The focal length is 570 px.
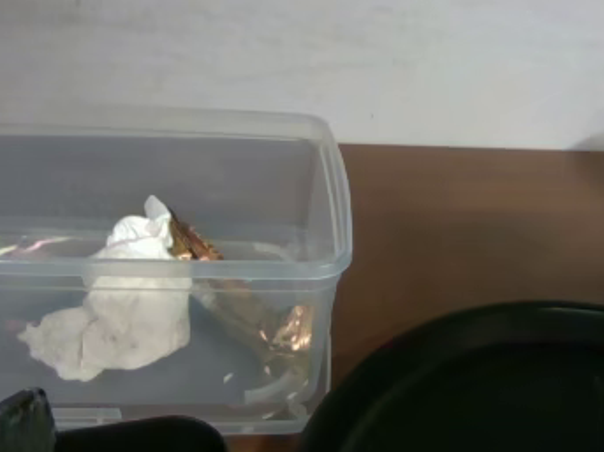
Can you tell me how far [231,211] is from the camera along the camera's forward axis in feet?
1.431

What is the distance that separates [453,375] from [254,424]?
4.76 inches

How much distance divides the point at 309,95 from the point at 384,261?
0.770 ft

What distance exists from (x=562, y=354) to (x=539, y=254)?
0.127 m

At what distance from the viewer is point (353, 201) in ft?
1.712

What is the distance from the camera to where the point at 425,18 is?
1.865 feet

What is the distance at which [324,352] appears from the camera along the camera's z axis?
292mm

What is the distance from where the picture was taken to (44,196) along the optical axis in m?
0.423

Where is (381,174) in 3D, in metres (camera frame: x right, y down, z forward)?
(0.080, -0.051, 0.573)

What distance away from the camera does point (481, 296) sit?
408 mm

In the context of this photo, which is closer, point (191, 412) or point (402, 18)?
point (191, 412)

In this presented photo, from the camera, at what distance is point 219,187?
425mm

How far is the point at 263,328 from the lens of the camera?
0.855ft

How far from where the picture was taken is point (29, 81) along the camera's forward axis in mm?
572

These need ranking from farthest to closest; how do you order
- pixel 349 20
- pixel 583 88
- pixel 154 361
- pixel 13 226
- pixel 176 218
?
1. pixel 583 88
2. pixel 349 20
3. pixel 13 226
4. pixel 176 218
5. pixel 154 361

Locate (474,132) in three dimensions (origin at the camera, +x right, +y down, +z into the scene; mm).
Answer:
(197, -106, 638)

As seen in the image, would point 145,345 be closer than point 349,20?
Yes

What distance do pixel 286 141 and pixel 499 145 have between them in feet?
1.133

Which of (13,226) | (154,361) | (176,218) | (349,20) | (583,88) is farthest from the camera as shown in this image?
(583,88)

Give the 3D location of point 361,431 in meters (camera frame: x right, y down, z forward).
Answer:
(0.031, 0.106, 0.294)

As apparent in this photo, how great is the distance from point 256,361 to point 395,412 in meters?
0.087

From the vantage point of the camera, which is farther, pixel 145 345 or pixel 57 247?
pixel 57 247

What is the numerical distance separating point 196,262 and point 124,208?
211 mm
